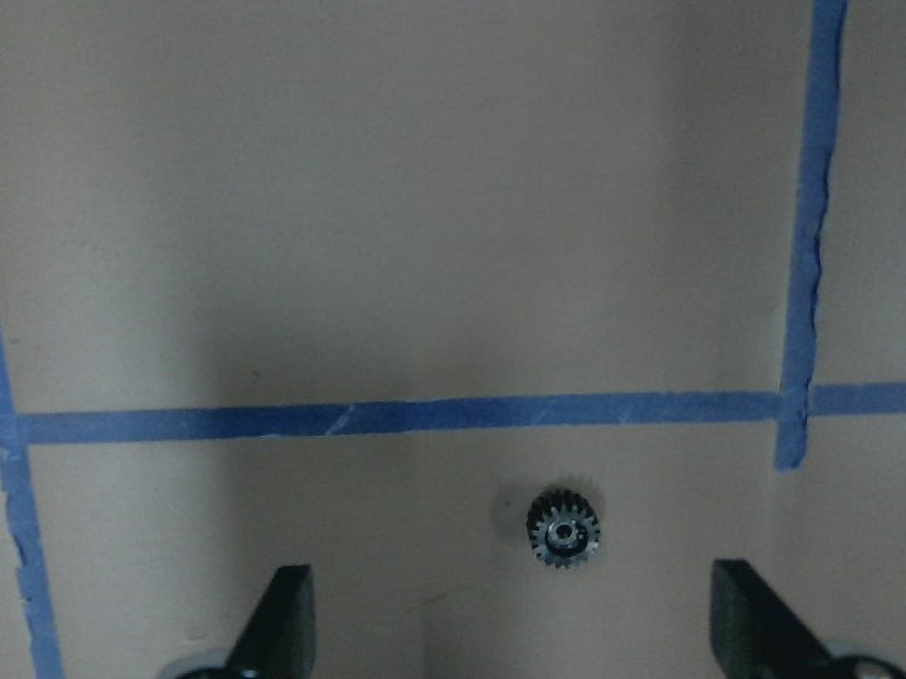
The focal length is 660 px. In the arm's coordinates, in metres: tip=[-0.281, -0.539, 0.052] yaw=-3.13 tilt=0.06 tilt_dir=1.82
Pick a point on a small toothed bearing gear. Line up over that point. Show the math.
Small toothed bearing gear: at (561, 524)
Where the gripper would land: (495, 499)
Gap right in the picture ~ 0.020 m
Gap up in the picture ~ -0.007 m
Picture right, in the arm's axes = (cos(yaw), sin(yaw)) = (cos(-3.13), sin(-3.13)) = (-1.000, -0.012)
Picture up, in the arm's axes = (-sin(yaw), cos(yaw)) = (0.012, -1.000)
Move = gap right * picture right + gap up * picture up = 0.020 * (-1.000, -0.012) + (-0.007) * (0.012, -1.000) = (-0.020, 0.007) m
New position = tip + move = (-0.281, -0.539) + (-0.020, 0.007) = (-0.301, -0.532) m
Distance to move = sqrt((-0.020)**2 + 0.007**2) = 0.021 m
Already lined up (within 0.02 m)? 0.021 >= 0.02, so no
